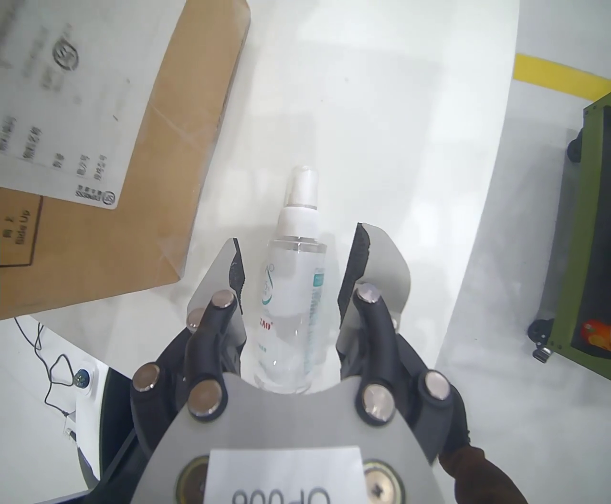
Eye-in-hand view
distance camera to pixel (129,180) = 13 centimetres.
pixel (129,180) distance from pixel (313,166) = 12 centimetres.
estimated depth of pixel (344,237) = 17 centimetres.
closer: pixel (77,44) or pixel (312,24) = Pixel (77,44).
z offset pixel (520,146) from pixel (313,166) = 49 centimetres.
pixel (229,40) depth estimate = 17 centimetres.
